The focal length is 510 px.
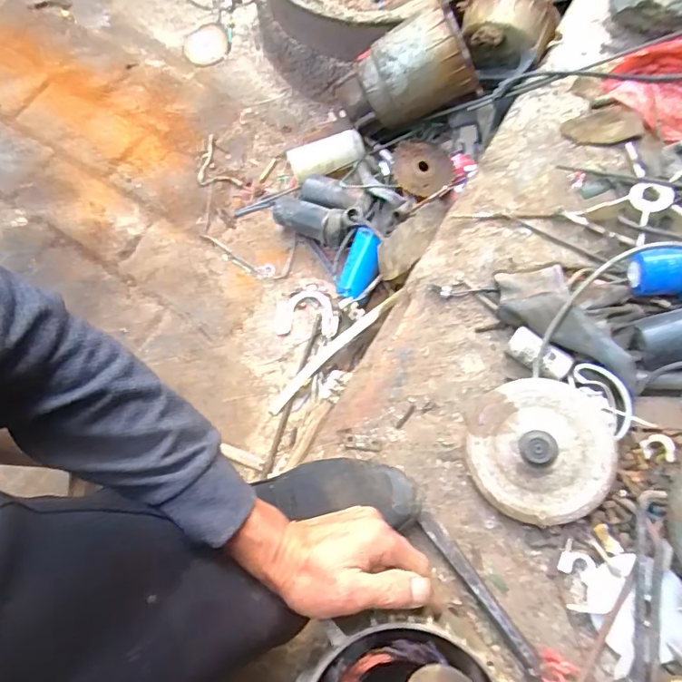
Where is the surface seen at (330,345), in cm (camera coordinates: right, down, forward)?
(-1.6, 0.6, 76.0)

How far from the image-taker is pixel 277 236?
33.85 inches

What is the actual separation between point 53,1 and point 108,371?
3.790 ft

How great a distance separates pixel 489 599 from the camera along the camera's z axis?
19.74 inches

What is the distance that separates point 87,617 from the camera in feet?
0.710

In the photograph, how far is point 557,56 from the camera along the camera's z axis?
2.492 ft

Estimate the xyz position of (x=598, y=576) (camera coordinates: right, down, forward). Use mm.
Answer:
(256, 235, 507)

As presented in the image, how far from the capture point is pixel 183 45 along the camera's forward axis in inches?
39.56

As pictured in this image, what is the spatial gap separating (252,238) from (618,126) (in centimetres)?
56.0

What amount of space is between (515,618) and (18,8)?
4.764ft

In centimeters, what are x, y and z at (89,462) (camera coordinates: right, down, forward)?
(-16.6, 8.0, 33.5)

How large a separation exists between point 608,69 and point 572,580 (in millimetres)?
654

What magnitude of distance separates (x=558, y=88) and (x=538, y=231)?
0.232 m

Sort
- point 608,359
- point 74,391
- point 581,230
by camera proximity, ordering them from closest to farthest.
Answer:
point 74,391 < point 608,359 < point 581,230

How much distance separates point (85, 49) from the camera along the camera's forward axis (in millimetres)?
1053

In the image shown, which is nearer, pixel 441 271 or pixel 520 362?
pixel 520 362

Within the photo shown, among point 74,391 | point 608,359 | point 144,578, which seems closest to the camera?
point 144,578

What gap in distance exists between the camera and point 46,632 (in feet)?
0.625

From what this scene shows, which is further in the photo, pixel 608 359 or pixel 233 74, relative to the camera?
pixel 233 74

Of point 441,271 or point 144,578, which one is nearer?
point 144,578

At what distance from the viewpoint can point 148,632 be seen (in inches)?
9.68

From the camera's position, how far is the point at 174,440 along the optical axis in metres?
0.348

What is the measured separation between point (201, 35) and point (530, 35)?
2.127ft
